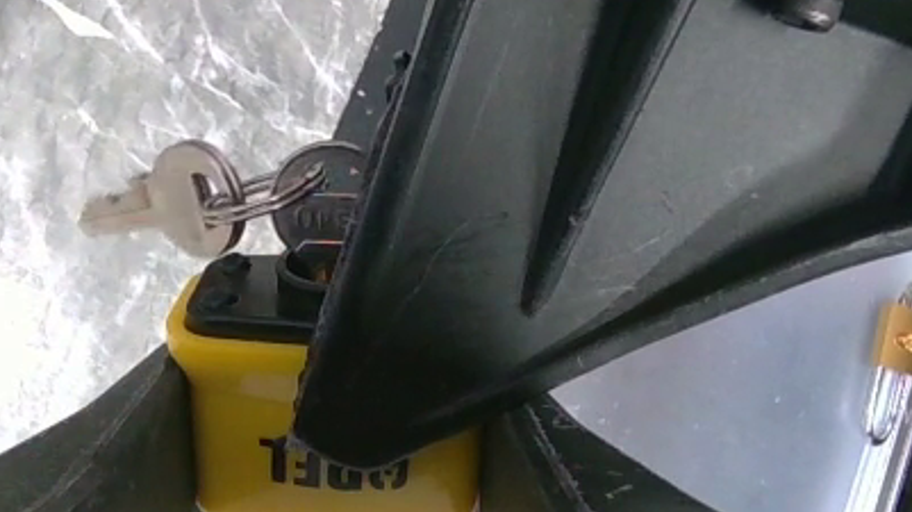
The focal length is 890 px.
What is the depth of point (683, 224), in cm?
10.6
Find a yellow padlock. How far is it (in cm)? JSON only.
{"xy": [242, 369], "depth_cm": 12.6}
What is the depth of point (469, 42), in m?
0.098
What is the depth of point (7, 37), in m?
0.310
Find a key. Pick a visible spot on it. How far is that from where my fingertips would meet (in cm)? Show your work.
Where the fingertips would meet: at (348, 369), depth ~ 14.9 cm
Key: at (319, 217), depth ~ 13.5 cm
Ahead = object depth - fingertip depth = 13.5 - 14.9 = -1.4 cm
Right of the fingertips ~ -0.4 cm
Down from the fingertips ~ -2.5 cm
Total distance = sqrt(ahead**2 + right**2 + down**2) = sqrt((-1.4)**2 + (-0.4)**2 + (-2.5)**2) = 2.9 cm
